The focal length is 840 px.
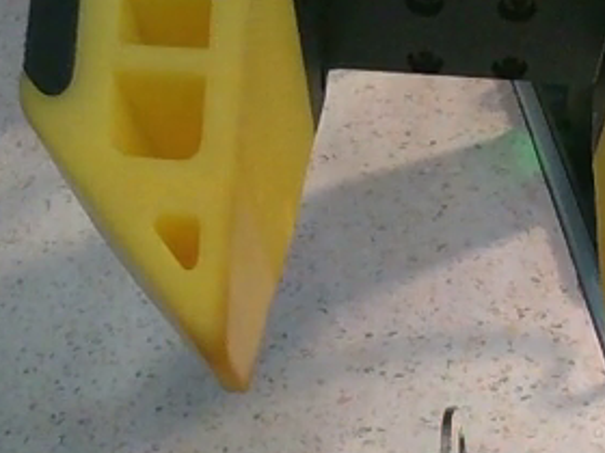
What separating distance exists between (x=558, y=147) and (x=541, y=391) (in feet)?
0.49

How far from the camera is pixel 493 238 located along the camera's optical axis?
0.39 meters

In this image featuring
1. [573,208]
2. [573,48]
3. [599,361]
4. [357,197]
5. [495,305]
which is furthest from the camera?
[357,197]

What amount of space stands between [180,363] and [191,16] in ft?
0.91

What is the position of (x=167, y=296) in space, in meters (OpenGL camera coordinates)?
(-0.014, -0.008, -0.093)

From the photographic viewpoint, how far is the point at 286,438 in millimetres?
328

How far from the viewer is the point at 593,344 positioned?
337 mm

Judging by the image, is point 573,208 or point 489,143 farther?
point 489,143

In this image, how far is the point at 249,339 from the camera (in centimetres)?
10.3

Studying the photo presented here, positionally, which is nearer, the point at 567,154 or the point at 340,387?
the point at 340,387

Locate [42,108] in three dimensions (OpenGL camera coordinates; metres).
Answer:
(-0.028, 0.013, -0.099)

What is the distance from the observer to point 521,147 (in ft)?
1.41

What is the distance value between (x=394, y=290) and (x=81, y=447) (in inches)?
5.63

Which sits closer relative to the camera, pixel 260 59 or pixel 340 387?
pixel 260 59

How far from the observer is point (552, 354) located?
337 millimetres

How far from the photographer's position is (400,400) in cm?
33.3

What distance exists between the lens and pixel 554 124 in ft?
1.42

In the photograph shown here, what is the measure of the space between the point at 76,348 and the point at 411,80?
0.23 metres

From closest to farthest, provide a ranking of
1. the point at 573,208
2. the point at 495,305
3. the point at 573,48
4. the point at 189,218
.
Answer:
the point at 189,218 → the point at 573,48 → the point at 495,305 → the point at 573,208

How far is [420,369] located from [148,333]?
0.393ft

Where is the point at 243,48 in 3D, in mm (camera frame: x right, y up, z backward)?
(-6, 20, -97)

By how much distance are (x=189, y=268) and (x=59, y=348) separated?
0.985 feet

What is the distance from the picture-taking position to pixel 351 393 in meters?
0.34
